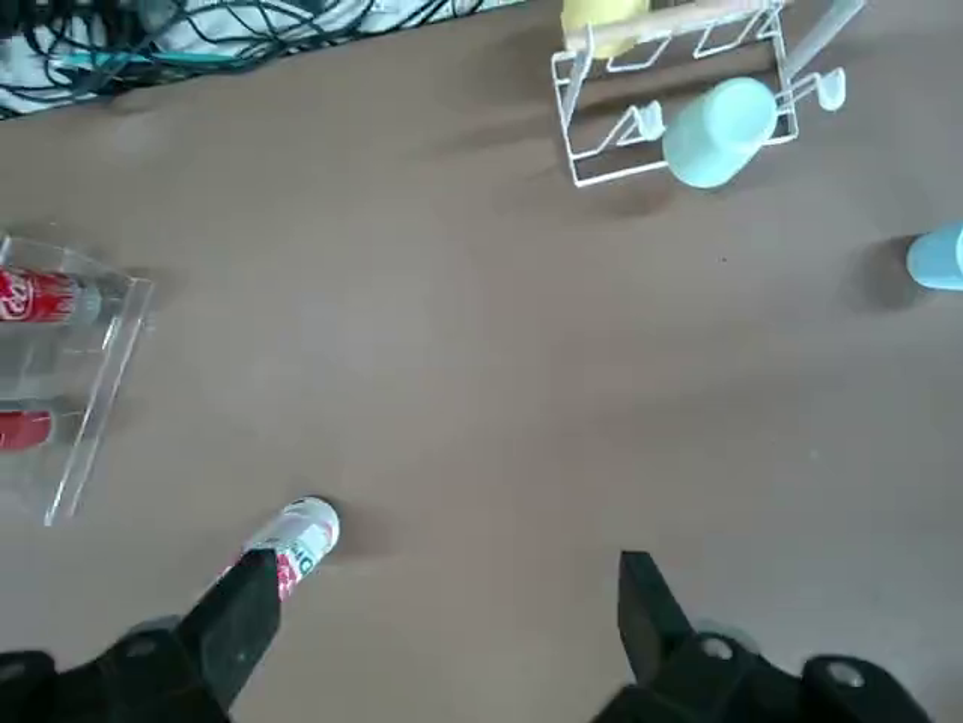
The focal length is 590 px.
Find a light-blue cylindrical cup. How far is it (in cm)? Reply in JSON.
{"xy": [716, 134], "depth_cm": 44.5}
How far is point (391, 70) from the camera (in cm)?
60.8
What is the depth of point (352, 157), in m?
0.616
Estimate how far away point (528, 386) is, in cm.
62.4
